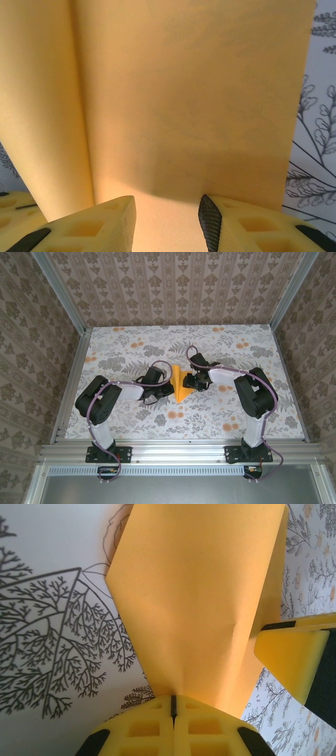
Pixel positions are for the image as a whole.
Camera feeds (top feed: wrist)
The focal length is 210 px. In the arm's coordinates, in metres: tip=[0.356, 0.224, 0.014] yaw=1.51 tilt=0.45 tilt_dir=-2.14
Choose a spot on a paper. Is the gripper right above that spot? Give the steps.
Paper: pixel (183, 95)
Spot straight below the gripper: (175, 198)
Offset right in the image ~ 0.005 m
Offset up in the image ~ 0.048 m
Image right, in the arm's axes = (cos(yaw), sin(yaw)) = (cos(1.51), sin(1.51)) = (0.061, 0.998)
Image up, in the arm's axes = (-sin(yaw), cos(yaw)) = (-0.998, 0.061)
Move = offset right * image right + offset up * image up = 0.005 * (0.061, 0.998) + 0.048 * (-0.998, 0.061) = (-0.048, 0.008) m
Goal = tip + move = (0.356, 0.224) + (-0.048, 0.008) = (0.308, 0.232) m
Distance to move = sqrt((-0.048)**2 + 0.008**2) = 0.049 m
Lined up (within 0.02 m)? 0.049 >= 0.02, so no
